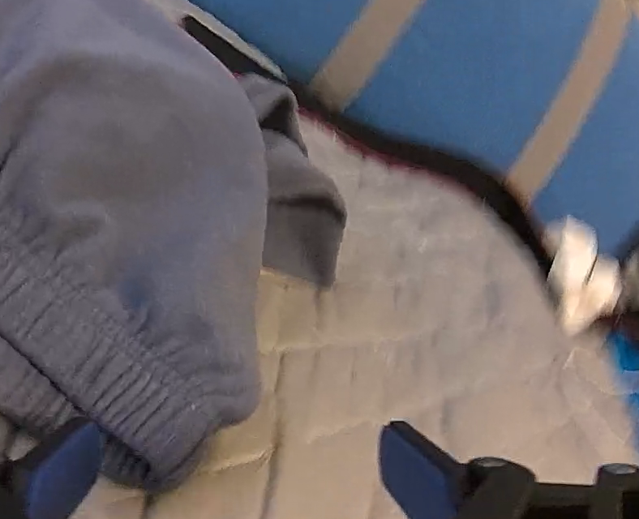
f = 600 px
- camera to the point at <212, 471> distance pls
- Depth: 7.3 in.
- Need the closer of the point at <340, 84> and the point at <75, 332> to the camera.
- I'd say the point at <75, 332>.
- How far away does the point at <512, 152> sit from the point where this was shot?
- Roughly 25.1 in.
- how about the point at <611, 40>, is it farther than 50 in from the camera
(yes/no)
- no
- How far away from the viewer does the point at <329, 116> sit?
- About 21.9 in.
- Find the distance between the point at <578, 36> and the camera.
- The camera is 24.4 in from the point at <578, 36>.
